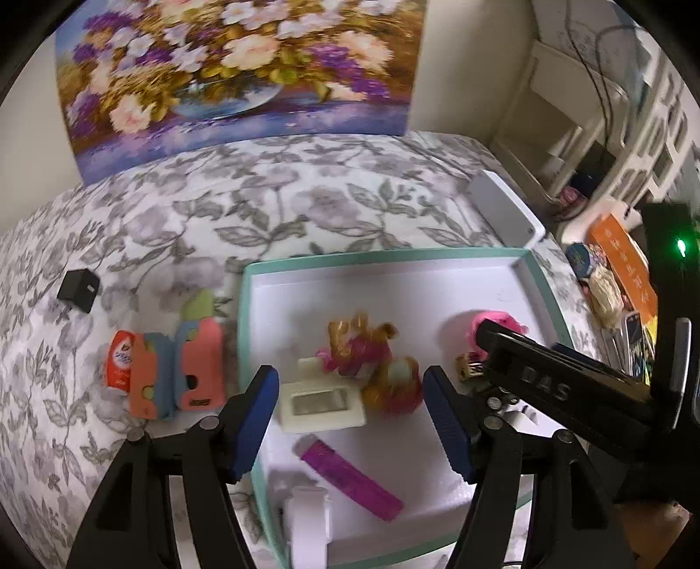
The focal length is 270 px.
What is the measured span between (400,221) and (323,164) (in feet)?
0.425

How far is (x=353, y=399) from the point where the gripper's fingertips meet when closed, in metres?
0.041

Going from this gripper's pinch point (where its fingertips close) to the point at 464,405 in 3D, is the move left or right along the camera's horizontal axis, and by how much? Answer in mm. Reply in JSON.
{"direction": "right", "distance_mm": 40}

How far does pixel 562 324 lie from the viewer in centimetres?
21.3

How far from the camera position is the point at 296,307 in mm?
217

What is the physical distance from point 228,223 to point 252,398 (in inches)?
8.79

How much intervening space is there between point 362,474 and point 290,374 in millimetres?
89

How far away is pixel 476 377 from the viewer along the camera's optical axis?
0.639 feet

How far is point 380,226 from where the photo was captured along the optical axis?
0.898 ft

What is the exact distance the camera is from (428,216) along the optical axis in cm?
29.2

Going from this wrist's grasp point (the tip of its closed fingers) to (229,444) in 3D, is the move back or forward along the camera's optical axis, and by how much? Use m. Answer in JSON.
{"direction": "back", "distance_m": 0.065}

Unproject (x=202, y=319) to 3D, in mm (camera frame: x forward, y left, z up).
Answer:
(189, 114, -14)

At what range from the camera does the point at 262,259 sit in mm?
236

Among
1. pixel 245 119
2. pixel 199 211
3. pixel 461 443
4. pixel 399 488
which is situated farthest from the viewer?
pixel 245 119

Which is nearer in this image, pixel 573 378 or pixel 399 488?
pixel 573 378

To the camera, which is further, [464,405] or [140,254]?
[140,254]

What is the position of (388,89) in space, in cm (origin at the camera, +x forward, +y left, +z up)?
(31.0, -5.9, 31.6)

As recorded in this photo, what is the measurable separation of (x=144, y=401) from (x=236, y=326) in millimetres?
100

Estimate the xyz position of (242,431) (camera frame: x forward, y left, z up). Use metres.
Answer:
(0.071, 0.033, -0.040)

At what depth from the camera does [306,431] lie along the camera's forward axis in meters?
0.147

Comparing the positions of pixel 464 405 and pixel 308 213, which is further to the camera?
pixel 308 213

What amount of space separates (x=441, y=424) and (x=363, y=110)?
0.416m

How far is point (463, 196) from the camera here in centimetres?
32.2

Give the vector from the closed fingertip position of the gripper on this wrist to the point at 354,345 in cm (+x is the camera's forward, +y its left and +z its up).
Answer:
(3.9, -0.4, 0.7)

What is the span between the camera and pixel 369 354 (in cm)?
16.7

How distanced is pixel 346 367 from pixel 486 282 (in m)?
0.179

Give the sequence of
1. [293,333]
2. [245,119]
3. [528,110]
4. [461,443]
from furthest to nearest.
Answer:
[528,110] → [245,119] → [293,333] → [461,443]
